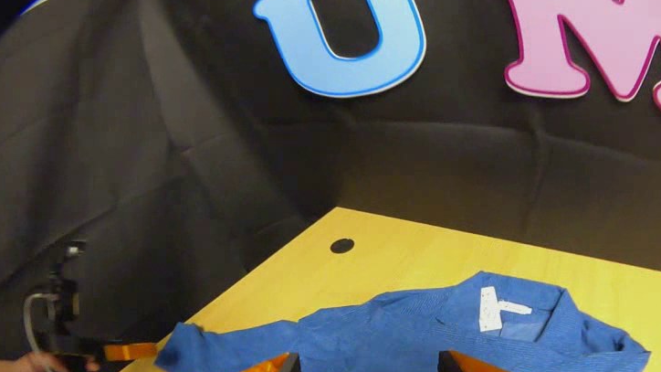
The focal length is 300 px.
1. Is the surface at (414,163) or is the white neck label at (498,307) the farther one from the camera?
Out of the surface at (414,163) and the white neck label at (498,307), the one further from the camera is the surface at (414,163).
